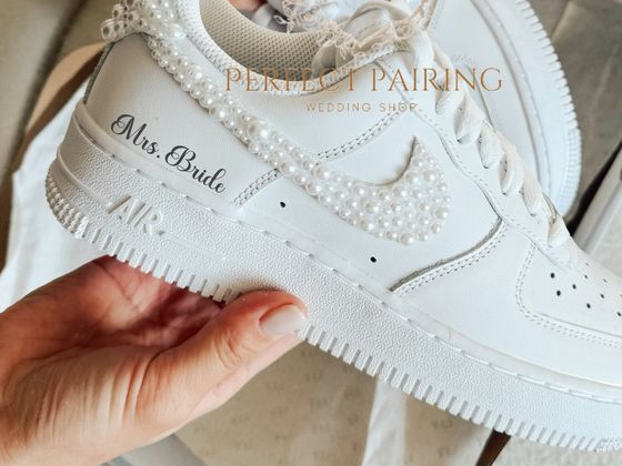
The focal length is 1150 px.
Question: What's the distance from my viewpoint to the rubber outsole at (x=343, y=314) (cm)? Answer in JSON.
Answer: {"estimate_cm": 47.2}

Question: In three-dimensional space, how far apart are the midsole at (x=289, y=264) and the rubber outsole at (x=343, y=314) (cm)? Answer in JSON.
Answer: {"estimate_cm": 3.2}

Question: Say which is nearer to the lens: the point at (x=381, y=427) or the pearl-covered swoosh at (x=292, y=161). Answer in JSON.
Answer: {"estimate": "pearl-covered swoosh at (x=292, y=161)"}

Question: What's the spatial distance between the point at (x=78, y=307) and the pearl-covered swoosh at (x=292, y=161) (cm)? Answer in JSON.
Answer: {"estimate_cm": 14.0}

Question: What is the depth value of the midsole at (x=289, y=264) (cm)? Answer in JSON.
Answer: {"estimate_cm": 46.5}

